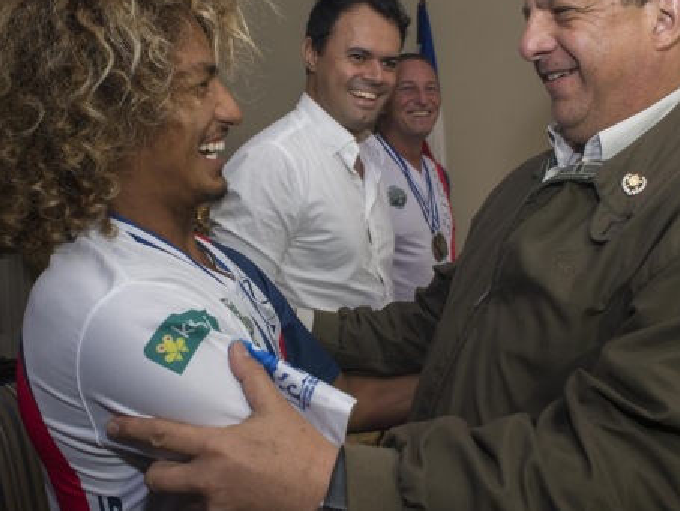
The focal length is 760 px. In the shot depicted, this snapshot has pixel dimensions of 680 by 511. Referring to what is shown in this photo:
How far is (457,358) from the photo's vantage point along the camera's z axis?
3.89ft

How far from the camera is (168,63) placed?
1093 mm

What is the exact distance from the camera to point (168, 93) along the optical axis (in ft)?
3.63

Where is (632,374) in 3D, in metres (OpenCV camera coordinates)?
(0.32, 0.13, 0.82)

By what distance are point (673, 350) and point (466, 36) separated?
571cm

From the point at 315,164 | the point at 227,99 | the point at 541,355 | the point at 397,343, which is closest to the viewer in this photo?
the point at 541,355

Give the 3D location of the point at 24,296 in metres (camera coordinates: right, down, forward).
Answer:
(-2.46, 0.32, 6.06)

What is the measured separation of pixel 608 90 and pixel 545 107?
17.2 feet

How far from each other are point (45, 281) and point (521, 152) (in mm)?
5652

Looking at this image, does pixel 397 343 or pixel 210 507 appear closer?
pixel 210 507

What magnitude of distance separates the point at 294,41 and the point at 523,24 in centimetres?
189

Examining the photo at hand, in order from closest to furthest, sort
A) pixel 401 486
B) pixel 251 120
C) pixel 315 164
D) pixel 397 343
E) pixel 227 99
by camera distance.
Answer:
pixel 401 486 < pixel 227 99 < pixel 397 343 < pixel 315 164 < pixel 251 120

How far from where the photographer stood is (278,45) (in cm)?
638

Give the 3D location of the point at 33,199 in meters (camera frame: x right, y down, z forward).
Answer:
(-0.43, -0.08, 1.10)

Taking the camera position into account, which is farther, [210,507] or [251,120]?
[251,120]

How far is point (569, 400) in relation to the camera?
2.88ft

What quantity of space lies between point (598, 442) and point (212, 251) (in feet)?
2.57

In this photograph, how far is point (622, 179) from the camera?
1.04 meters

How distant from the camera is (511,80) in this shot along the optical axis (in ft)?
20.3

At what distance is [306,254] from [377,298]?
1.00 ft

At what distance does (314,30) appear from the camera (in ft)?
9.04

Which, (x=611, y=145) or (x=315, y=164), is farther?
(x=315, y=164)

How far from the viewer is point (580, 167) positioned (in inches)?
44.6
